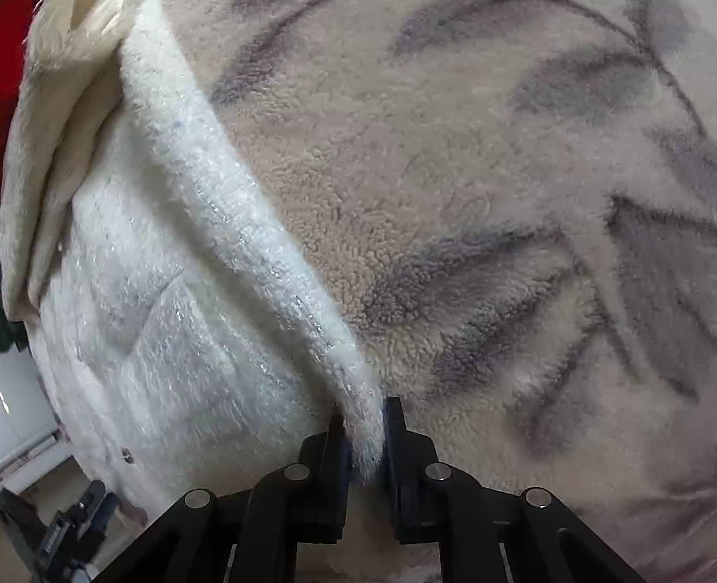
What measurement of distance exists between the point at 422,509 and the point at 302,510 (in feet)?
0.084

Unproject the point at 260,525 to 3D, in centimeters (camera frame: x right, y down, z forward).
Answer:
(-1.9, 4.3, 4.7)

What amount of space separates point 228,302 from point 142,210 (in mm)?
57

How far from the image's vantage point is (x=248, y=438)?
0.357 feet

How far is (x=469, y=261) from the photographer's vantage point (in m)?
0.103

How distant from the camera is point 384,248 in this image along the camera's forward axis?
109 mm

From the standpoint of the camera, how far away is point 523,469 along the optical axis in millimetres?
99

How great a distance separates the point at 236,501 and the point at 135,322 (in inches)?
3.64

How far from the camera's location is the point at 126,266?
0.359ft

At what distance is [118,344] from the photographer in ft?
0.386

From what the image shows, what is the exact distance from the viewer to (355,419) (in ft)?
0.303

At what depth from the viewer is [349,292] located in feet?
0.371

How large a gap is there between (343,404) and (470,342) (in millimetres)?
47

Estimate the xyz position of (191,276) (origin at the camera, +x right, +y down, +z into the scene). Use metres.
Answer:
(-0.059, -0.007, 0.105)

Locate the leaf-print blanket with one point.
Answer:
[528,203]
